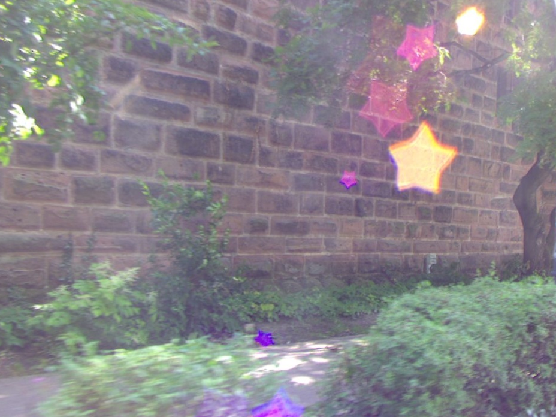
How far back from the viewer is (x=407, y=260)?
517 inches

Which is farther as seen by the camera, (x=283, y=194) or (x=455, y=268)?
(x=455, y=268)

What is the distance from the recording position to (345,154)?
1192cm

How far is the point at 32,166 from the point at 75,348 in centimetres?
294

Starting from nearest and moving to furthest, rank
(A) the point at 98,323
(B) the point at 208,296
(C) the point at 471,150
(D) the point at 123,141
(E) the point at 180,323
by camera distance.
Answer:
(A) the point at 98,323, (E) the point at 180,323, (B) the point at 208,296, (D) the point at 123,141, (C) the point at 471,150

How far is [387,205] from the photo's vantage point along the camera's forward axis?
12713 millimetres

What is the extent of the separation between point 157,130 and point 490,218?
9628mm

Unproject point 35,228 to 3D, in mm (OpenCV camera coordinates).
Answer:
(-3238, 269, 8122)

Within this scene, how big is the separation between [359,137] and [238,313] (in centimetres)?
546

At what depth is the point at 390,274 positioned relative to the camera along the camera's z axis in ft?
40.8

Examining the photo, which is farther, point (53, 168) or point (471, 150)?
point (471, 150)

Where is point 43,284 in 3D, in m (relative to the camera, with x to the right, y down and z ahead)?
(-3.17, 1.00, 8.15)

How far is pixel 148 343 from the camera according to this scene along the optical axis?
6.55 metres

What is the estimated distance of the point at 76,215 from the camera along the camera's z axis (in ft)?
27.7

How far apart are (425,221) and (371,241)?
1.93m

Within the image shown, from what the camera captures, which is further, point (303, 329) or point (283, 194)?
point (283, 194)

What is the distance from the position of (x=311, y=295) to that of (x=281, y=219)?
148cm

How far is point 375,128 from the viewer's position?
40.8 feet

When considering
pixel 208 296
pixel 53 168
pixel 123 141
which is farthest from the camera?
pixel 123 141

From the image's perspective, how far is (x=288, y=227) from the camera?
430 inches

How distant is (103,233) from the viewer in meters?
8.71

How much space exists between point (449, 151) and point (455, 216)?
1519 millimetres

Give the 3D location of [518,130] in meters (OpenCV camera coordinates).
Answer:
(2.75, -0.86, 6.76)
